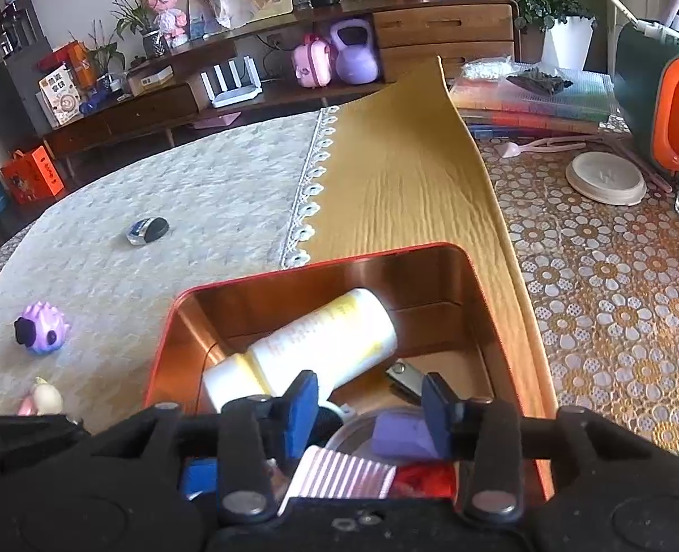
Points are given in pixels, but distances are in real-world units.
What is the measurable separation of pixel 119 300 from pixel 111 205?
230mm

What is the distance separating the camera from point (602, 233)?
300 mm

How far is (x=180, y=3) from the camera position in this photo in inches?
64.13

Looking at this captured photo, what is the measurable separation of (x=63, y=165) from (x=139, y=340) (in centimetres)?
243.9

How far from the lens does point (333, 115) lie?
55.7 cm

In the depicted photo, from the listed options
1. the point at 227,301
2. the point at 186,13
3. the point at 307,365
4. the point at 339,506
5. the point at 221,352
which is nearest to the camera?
the point at 339,506

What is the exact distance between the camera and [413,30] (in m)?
1.322

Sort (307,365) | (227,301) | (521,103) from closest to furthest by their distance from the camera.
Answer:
(307,365)
(227,301)
(521,103)

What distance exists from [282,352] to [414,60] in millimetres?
1480

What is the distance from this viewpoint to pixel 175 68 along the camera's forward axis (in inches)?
66.73

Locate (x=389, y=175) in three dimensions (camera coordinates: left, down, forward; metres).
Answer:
(-0.049, -0.101, 0.417)

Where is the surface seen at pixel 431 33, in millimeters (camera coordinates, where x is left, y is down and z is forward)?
(-314, -875, 1314)

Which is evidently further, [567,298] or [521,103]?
[521,103]

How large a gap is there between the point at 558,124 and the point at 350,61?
4.197 ft

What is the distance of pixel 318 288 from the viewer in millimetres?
257

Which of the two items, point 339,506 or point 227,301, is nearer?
point 339,506

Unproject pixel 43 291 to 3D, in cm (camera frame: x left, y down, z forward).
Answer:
(36.8, 1.7, 43.0)

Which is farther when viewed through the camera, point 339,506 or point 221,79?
point 221,79

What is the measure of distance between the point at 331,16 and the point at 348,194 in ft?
4.390

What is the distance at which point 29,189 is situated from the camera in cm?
207.2

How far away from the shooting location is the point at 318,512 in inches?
2.09

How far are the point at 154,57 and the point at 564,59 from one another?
1.793 m

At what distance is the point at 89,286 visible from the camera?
0.408 meters
